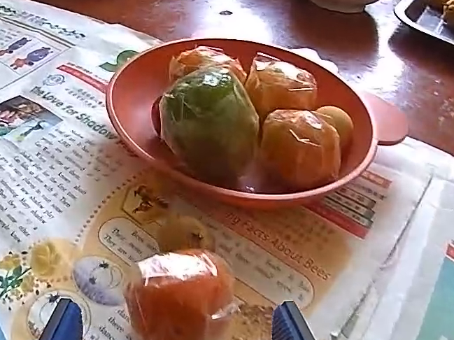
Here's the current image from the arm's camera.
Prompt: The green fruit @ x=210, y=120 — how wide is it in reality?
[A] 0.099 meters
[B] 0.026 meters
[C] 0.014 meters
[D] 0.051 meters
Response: [D] 0.051 meters

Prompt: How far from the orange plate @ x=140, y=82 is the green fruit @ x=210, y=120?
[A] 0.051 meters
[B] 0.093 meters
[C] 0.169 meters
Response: [B] 0.093 meters

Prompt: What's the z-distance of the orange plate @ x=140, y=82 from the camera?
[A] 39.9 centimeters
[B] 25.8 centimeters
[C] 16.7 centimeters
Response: [B] 25.8 centimeters

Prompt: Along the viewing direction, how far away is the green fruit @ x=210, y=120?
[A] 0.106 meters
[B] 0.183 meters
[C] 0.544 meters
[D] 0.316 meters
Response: [B] 0.183 meters

